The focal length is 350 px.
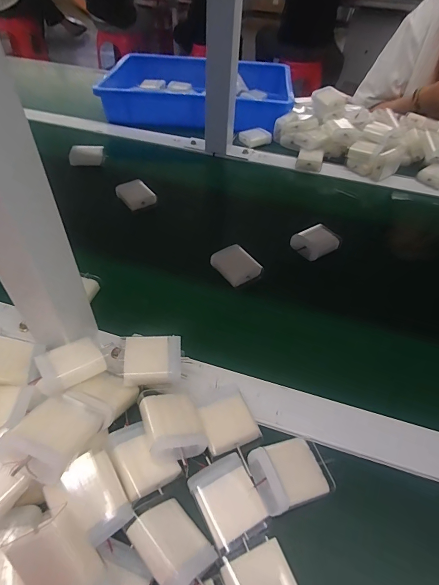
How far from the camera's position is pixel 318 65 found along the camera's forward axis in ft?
7.75

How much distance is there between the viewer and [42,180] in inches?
8.87

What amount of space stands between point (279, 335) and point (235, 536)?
3.091ft

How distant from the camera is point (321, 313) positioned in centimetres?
116.1

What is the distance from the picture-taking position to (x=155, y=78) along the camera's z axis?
2.570 feet

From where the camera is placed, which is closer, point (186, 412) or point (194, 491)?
point (194, 491)

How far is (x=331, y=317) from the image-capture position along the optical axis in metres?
1.15

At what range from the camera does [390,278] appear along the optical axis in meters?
1.08

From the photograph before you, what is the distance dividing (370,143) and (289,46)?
91.80 inches

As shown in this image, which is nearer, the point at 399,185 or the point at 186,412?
the point at 186,412

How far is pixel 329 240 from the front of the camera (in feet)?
1.47

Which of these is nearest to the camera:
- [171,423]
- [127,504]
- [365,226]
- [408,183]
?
[127,504]

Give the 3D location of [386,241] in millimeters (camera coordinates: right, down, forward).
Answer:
(505, -154, 1070)

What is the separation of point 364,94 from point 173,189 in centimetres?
57.7

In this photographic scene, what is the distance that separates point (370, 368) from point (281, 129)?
740mm

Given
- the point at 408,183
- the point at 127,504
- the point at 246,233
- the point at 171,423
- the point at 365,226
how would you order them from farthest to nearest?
1. the point at 365,226
2. the point at 246,233
3. the point at 408,183
4. the point at 171,423
5. the point at 127,504

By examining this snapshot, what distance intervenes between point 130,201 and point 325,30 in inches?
97.53

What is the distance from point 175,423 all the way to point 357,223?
3.290 feet

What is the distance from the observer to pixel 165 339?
30.6 cm

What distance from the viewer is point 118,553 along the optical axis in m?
0.22

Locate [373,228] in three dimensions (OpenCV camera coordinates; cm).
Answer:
(47.2, -19.7, 108.3)

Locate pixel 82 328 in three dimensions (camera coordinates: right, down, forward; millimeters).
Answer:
(-120, 32, 310)

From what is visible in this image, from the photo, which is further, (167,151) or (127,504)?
(167,151)
